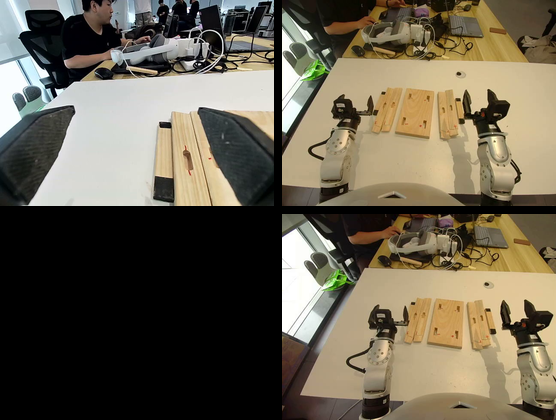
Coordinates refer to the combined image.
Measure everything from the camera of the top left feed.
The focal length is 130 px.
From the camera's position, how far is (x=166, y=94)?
1.165 feet

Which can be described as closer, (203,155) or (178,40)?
(203,155)

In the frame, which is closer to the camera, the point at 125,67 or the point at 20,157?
the point at 20,157

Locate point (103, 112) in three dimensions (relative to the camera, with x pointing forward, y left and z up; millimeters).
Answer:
(316, 80, -17)

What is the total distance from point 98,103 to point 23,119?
0.977 feet

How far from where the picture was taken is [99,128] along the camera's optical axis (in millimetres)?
269

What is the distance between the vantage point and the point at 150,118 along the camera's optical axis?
0.277m

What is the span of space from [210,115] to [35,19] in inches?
56.85

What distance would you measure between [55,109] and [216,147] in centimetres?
9.9

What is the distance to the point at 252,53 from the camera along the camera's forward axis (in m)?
0.574

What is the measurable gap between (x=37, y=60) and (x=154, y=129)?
49.45 inches

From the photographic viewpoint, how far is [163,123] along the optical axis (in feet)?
0.829

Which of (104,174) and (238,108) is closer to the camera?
(104,174)

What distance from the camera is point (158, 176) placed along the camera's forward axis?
170mm

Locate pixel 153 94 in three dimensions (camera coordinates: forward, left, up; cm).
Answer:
(36.6, -4.9, 3.4)

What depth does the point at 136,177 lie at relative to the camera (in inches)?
7.03

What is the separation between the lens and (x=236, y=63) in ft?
1.649

